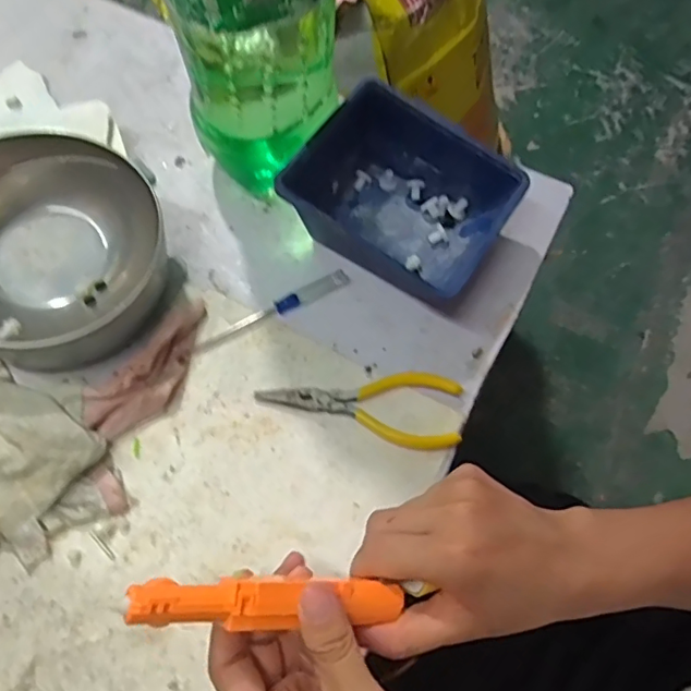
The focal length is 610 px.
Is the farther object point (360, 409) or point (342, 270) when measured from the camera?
point (342, 270)

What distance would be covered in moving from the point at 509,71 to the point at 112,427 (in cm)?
128.5

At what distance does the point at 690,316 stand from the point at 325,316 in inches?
38.51

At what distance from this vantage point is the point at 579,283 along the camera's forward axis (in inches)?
47.10

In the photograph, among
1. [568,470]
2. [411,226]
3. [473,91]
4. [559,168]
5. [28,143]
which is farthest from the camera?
[559,168]

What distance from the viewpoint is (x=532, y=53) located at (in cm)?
138.4

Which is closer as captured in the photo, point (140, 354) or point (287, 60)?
point (287, 60)

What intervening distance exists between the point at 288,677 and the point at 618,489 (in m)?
0.903

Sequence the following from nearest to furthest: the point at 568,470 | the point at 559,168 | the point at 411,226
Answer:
the point at 411,226
the point at 568,470
the point at 559,168

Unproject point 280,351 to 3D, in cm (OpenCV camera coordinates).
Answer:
(-4.4, 0.4, 40.8)

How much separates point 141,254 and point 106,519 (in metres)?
0.164

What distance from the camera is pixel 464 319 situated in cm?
42.2

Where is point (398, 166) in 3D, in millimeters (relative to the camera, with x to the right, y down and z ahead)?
(40, -137, 461)

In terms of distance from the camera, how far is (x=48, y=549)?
347mm

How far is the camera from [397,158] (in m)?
0.458

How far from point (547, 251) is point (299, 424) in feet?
0.740

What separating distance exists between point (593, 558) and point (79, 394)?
0.300 meters

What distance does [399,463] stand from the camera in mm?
376

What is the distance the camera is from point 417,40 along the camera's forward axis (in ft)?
1.768

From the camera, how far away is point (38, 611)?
0.335 m

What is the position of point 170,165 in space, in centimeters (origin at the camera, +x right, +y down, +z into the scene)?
(-13.6, -14.1, 46.9)

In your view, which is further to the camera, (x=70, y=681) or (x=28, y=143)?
(x=28, y=143)

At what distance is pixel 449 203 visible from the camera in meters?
0.447
